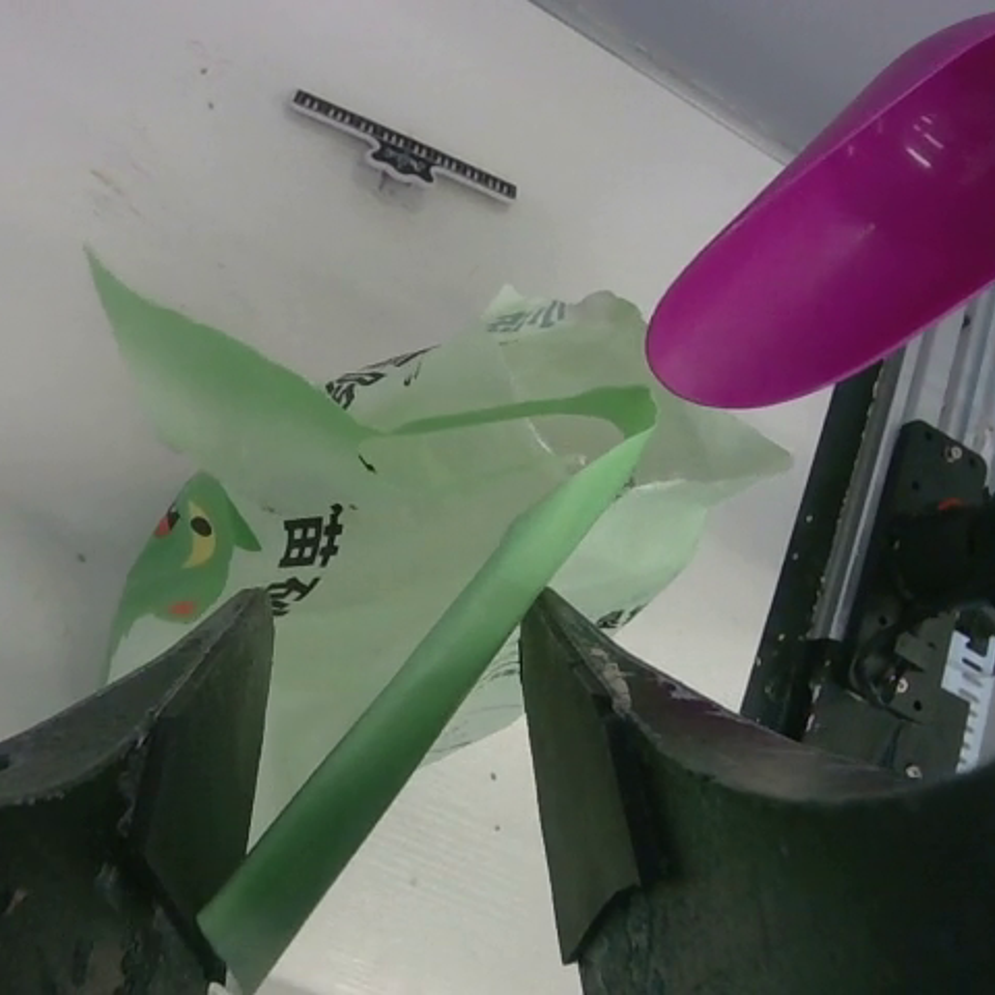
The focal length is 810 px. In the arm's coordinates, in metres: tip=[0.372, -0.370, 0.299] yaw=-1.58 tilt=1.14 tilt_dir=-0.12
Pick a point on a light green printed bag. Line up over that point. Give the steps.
Light green printed bag: at (357, 498)
Spot straight below the gripper: (268, 668)
Gap right in the picture: about 0.006 m
Gap up in the picture: about 0.035 m
Picture right, in the arm's axes = (cos(yaw), sin(yaw)) = (cos(-1.58), sin(-1.58)) = (-0.009, -1.000)
Picture up, in the arm's axes = (-sin(yaw), cos(yaw)) = (1.000, -0.009)
Move = gap right * picture right + gap up * picture up = 0.006 * (-0.009, -1.000) + 0.035 * (1.000, -0.009) = (0.035, -0.006) m
New position = tip + move = (0.372, -0.370) + (0.035, -0.006) = (0.407, -0.376) m
Length of the move = sqrt(0.035^2 + (-0.006)^2) = 0.036 m
Lined up to begin with (within 0.02 m)? 0.036 >= 0.02, so no
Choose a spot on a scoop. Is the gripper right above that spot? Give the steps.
Scoop: at (919, 197)
Spot straight below the gripper: (268, 668)
Gap right in the picture: about 0.134 m
Gap up in the picture: about 0.101 m
Picture right, in the arm's axes = (cos(yaw), sin(yaw)) = (cos(-1.58), sin(-1.58)) = (-0.009, -1.000)
Picture up, in the arm's axes = (-sin(yaw), cos(yaw)) = (1.000, -0.009)
Move = gap right * picture right + gap up * picture up = 0.134 * (-0.009, -1.000) + 0.101 * (1.000, -0.009) = (0.100, -0.135) m
New position = tip + move = (0.372, -0.370) + (0.100, -0.135) = (0.472, -0.505) m
Length of the move = sqrt(0.100^2 + (-0.135)^2) = 0.168 m
Lined up (within 0.02 m)? 0.168 >= 0.02, so no
